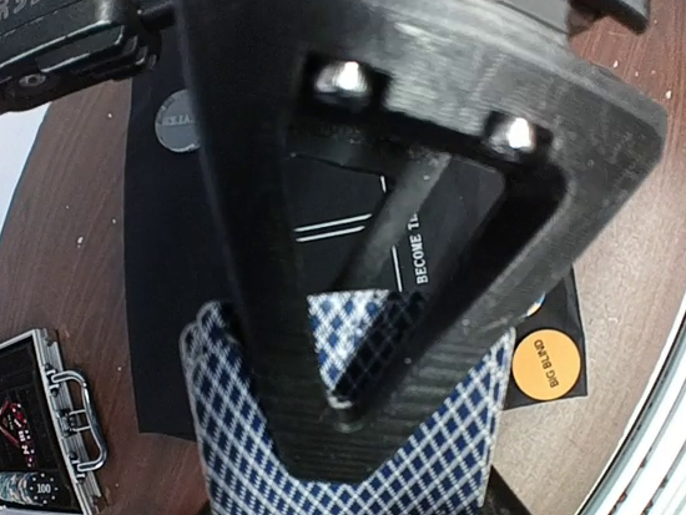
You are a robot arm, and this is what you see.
depth of pixel (630,469)
Answer: The depth is 24.0 cm.
What is the depth separation between pixel (606,256) and pixel (65,470), the farther of the two?
Answer: by 6.4 cm
Kindly provide the distance between pixel (337,442) and pixel (447,435).
Answer: It's about 1.9 cm.
Estimate the camera's range to pixel (240,437).
Answer: Pixel (240,437) sits about 6.5 cm away.
From the camera, how far is pixel (447,435)?
Answer: Depth: 6.5 cm.
Given pixel (337,442) and pixel (191,471), return the one closer to the camera.
Answer: Pixel (337,442) is in front.
In three-dimensional space, how far apart are pixel (240,437) and pixel (191,471)?
Answer: I'd say 33.3 cm.
